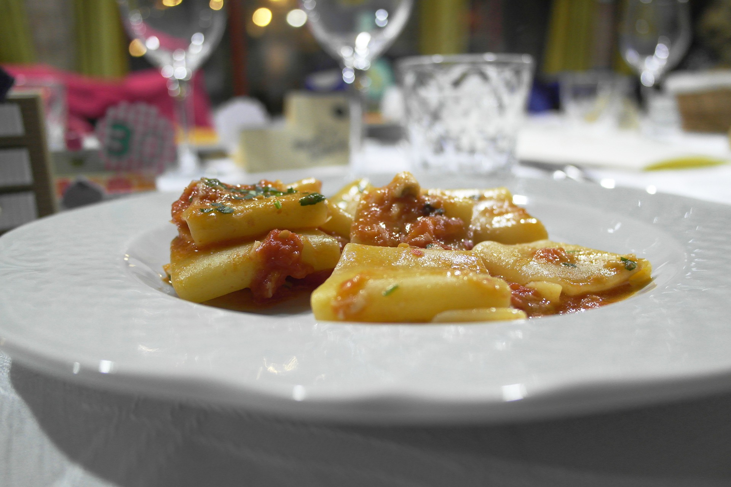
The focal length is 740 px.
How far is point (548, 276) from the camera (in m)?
0.276
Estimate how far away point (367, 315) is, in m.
0.236
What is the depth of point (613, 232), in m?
0.339
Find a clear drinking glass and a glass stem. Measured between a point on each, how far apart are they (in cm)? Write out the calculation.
Clear drinking glass: at (464, 110), depth ≈ 45.3 cm
Glass stem: at (357, 120), depth ≈ 47.3 cm
Offset across the image ≈ 6.6 cm
Depth offset = 47.3 - 45.3 = 2.0 cm
Straight-line distance = sqrt(offset across the image^2 + depth offset^2) = sqrt(6.6^2 + 2.0^2) = 6.9 cm
